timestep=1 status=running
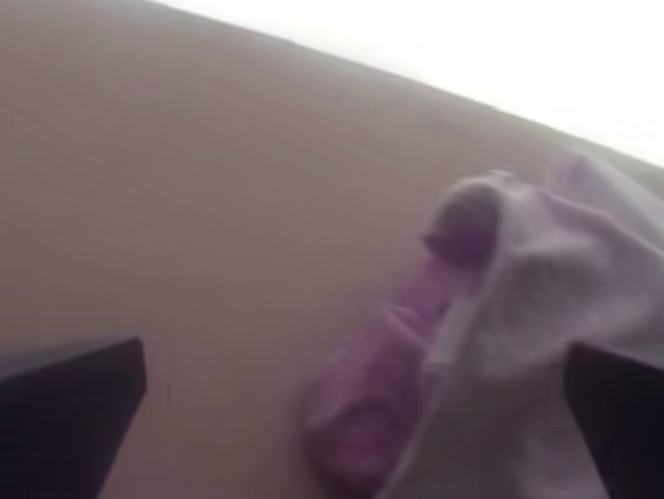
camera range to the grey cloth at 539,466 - 259 mm
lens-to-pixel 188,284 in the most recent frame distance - 387 mm
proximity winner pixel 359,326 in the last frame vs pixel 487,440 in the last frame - pixel 487,440 in the last frame
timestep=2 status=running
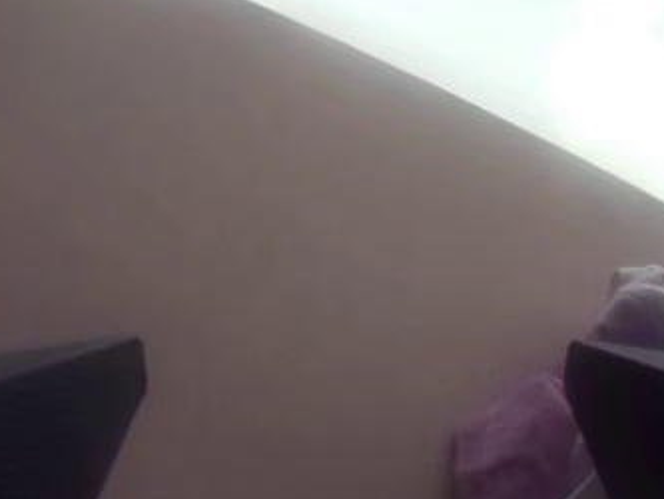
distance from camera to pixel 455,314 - 441 mm
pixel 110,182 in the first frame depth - 408 mm
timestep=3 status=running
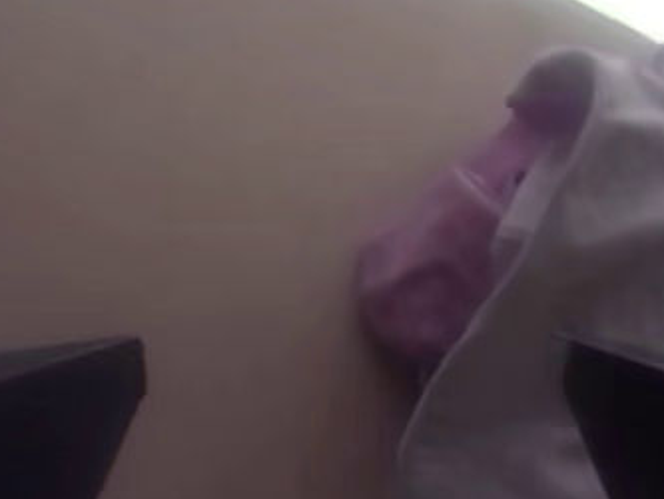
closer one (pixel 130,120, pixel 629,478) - pixel 629,478
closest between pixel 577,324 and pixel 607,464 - pixel 607,464
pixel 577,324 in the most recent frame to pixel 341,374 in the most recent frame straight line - 127 mm
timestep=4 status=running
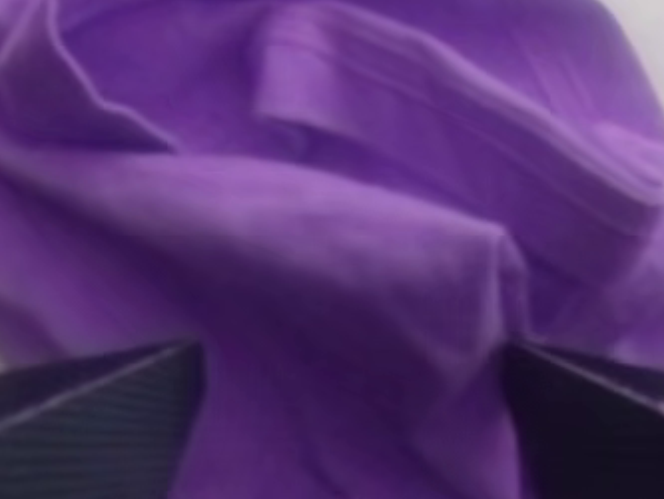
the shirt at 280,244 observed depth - 99 mm
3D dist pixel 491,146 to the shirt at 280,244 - 35 mm
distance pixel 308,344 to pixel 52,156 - 56 mm
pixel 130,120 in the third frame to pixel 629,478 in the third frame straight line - 326 mm
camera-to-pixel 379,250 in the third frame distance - 346 mm
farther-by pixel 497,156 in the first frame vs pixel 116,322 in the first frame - 121 mm
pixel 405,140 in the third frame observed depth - 391 mm
